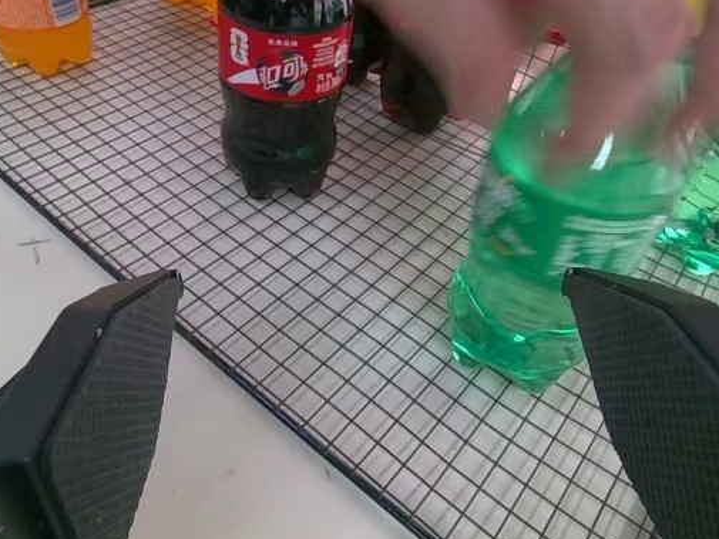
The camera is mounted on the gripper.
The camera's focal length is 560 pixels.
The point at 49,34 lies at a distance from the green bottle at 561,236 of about 323 millimeters.
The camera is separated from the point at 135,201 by 289 millimeters.
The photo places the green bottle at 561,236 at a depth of 173 millimeters.
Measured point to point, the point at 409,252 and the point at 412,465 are 114 millimeters apart.
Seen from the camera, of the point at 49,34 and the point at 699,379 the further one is the point at 49,34.
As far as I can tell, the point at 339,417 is 225 millimeters from the camera.
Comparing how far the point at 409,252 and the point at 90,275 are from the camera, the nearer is the point at 90,275.
